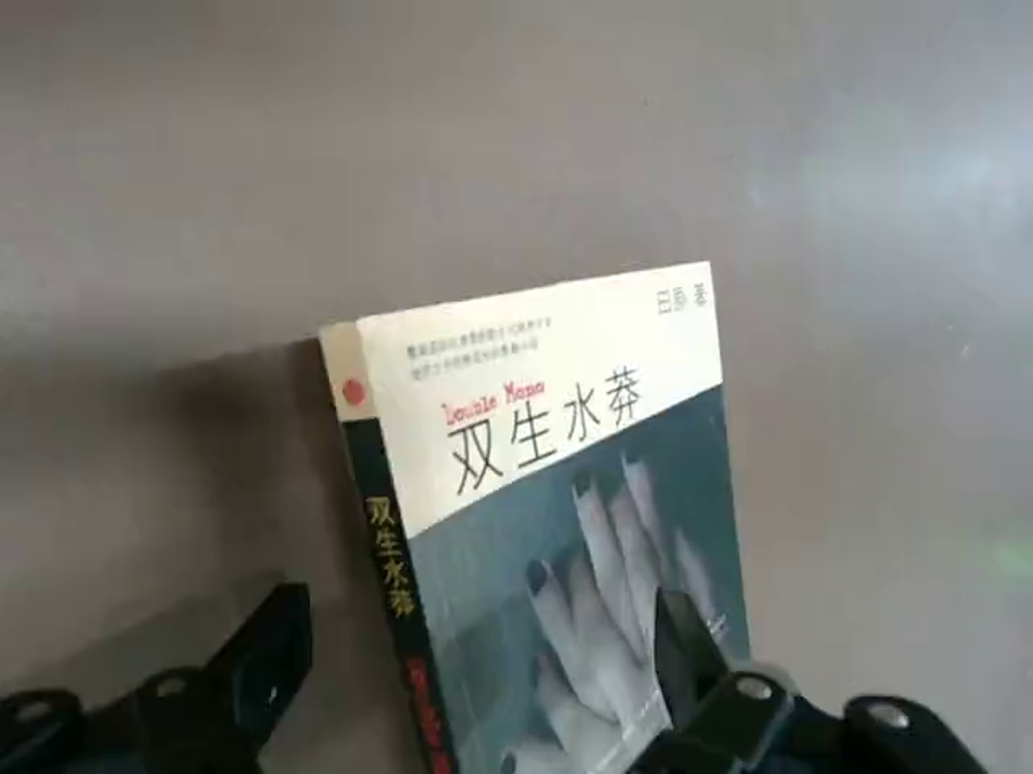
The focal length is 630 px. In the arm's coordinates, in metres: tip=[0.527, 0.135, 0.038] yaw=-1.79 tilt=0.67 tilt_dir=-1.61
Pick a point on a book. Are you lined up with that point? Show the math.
Book: at (536, 442)
Going straight down, the gripper lands at: (483, 597)
Offset right in the image: about 0.022 m
Offset up in the image: about 0.038 m
Image right, in the arm's axes = (cos(yaw), sin(yaw)) = (cos(-1.79), sin(-1.79)) = (-0.217, -0.976)
Image up, in the arm's axes = (-sin(yaw), cos(yaw)) = (0.976, -0.217)
Move = offset right * image right + offset up * image up = 0.022 * (-0.217, -0.976) + 0.038 * (0.976, -0.217) = (0.032, -0.030) m
New position = tip + move = (0.527, 0.135) + (0.032, -0.030) = (0.559, 0.105) m
Distance to move = sqrt(0.032^2 + (-0.030)^2) = 0.044 m
Lined up (within 0.02 m)? 0.044 >= 0.02, so no
